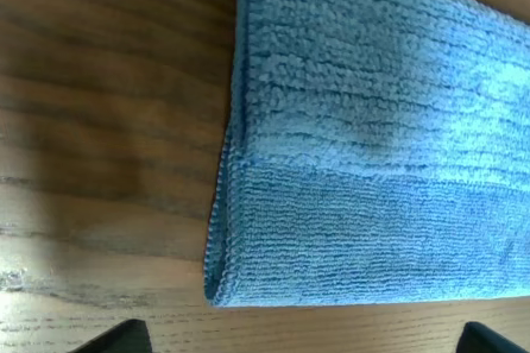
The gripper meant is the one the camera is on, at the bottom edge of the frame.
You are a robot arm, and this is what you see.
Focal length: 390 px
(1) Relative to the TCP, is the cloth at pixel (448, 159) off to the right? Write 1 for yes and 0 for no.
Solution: 1
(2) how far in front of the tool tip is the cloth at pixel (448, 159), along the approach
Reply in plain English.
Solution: 8.7 cm along the approach axis.
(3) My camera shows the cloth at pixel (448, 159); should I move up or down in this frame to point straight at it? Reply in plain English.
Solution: It has to go up to point at the cloth at pixel (448, 159).
